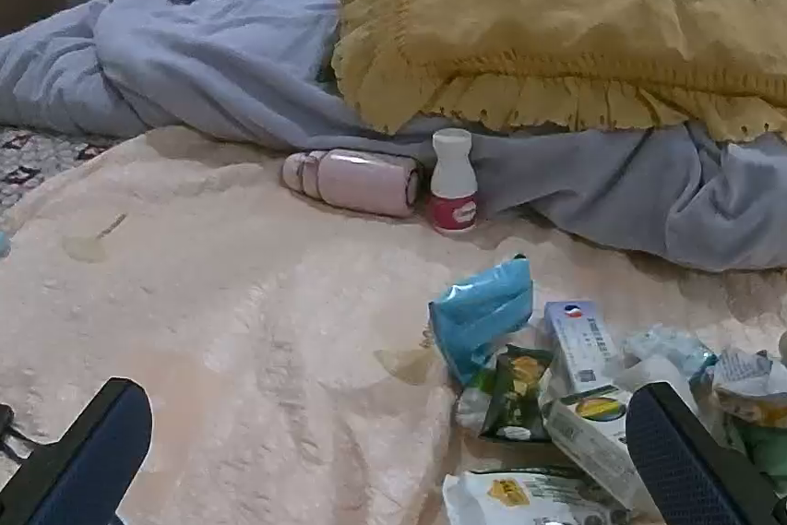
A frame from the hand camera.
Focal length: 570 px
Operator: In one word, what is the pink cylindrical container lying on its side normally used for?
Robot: Drinking
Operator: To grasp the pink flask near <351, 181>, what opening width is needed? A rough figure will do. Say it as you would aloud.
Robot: Seven centimetres.
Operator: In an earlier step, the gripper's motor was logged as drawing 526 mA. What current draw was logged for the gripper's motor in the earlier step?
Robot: 526 mA
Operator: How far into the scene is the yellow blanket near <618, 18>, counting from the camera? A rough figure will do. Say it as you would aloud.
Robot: Fifty centimetres.
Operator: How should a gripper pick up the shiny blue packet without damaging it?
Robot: Pinch it gently by an edge so that the packet isn't crushed or torn.
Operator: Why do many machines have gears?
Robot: Gears pass motion between parts and can change its speed, force or direction.
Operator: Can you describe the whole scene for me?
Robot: A pale peach blanket is spread out, with grey-blue and mustard-yellow bedding bunched up behind it. A pink flask and a white bottle rest near the bedding, and a pile of packets and small boxes sits at the lower right. Two dark gripper fingers reach in from the bottom of the view.
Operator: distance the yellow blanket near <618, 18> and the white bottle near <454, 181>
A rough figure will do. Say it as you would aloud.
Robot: Twenty-four centimetres.
